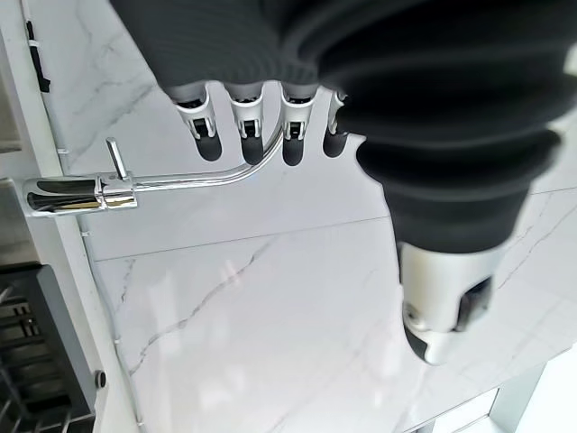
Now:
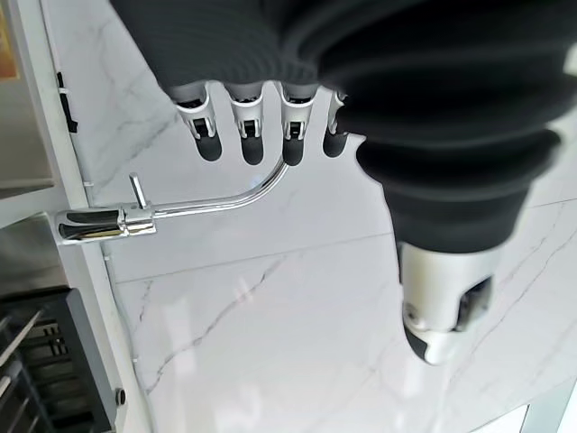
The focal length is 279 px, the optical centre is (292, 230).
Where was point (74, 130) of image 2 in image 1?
[46, 89]
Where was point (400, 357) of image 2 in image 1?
[383, 340]
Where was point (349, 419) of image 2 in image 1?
[332, 398]
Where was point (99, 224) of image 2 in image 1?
[74, 194]
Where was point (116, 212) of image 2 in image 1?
[93, 182]
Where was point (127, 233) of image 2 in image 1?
[105, 205]
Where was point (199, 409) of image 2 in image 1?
[183, 390]
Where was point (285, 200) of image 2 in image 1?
[277, 179]
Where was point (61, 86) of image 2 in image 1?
[31, 37]
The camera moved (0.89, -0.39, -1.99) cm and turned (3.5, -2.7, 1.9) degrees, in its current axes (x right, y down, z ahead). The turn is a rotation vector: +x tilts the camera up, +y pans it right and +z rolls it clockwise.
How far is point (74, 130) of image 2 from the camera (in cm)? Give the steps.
Same point in image 1: (46, 89)
Lens distortion: small
Corrected for the turn = (46, 89) rotated by (-3.5, 2.7, -1.9) degrees = (71, 122)
Parallax in y = 122 − 130 = -8 px, too small to triangulate
Estimated depth ≈ 39.2 cm
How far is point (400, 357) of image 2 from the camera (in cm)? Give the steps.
Same point in image 1: (383, 340)
Lens distortion: small
Corrected for the turn = (383, 340) rotated by (-3.5, 2.7, -1.9) degrees = (405, 359)
Parallax in x = 405 − 400 = 5 px, too small to triangulate
Estimated depth ≈ 76.8 cm
